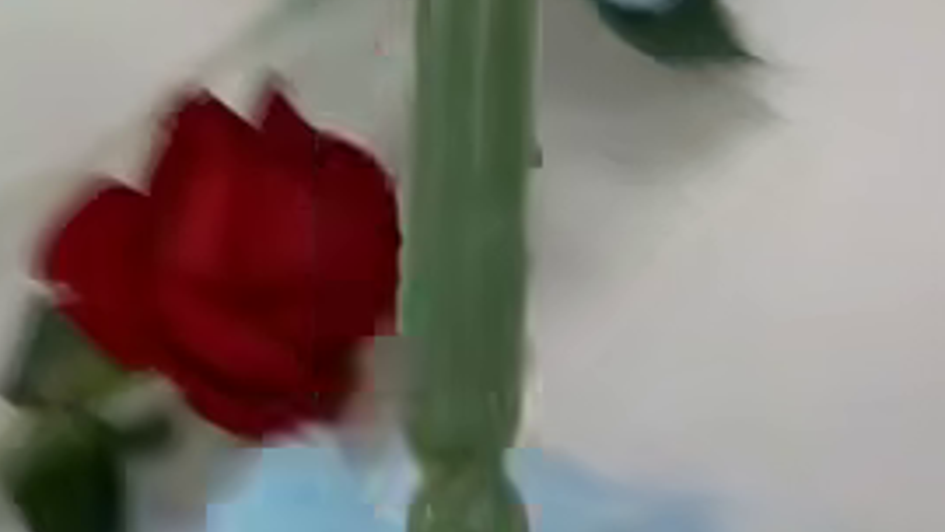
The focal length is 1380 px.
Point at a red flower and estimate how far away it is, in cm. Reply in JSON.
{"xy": [260, 278], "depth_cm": 32.8}
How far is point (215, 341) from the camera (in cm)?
33.0
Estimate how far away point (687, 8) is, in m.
0.388
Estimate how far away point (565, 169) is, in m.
0.377
